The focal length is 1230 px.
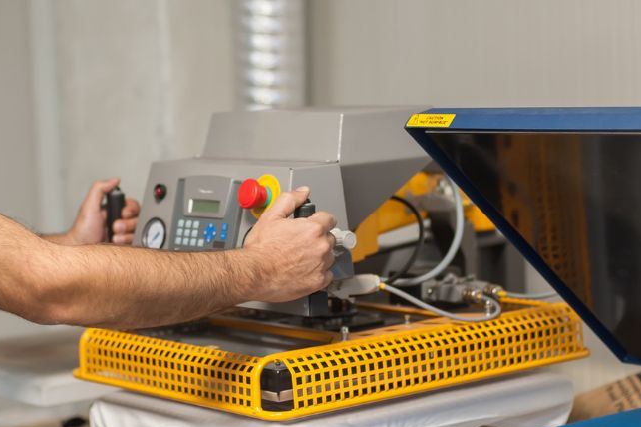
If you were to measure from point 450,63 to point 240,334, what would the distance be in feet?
3.48

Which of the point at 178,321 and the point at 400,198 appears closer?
the point at 178,321

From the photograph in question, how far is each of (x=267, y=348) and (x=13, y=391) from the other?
53 cm

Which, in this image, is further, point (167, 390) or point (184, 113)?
point (184, 113)

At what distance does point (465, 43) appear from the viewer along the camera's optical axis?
8.49ft

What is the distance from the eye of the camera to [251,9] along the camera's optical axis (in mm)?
2670

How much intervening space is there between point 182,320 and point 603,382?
1.15 m

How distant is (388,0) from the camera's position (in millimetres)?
2756

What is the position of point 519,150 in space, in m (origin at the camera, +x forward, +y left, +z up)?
(1.38, -0.22, 0.07)

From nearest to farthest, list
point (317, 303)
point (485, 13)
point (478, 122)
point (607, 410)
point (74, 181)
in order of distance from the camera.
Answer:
point (478, 122) → point (317, 303) → point (607, 410) → point (485, 13) → point (74, 181)

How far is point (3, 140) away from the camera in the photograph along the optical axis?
3.36 metres

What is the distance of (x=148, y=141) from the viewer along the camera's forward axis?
2.94m

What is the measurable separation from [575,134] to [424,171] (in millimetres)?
770

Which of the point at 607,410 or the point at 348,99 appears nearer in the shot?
the point at 607,410

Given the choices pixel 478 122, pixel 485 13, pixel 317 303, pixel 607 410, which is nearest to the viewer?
pixel 478 122

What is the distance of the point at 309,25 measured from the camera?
2966 mm

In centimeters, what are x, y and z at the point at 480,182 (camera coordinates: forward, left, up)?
(150, -19, 4)

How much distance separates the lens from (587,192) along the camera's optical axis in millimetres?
1396

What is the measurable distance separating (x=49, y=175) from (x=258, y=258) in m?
2.07

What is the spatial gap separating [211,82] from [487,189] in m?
1.54

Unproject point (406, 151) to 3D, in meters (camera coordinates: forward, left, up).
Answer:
(1.71, -0.12, 0.09)

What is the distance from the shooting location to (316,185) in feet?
5.27

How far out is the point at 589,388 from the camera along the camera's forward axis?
238cm
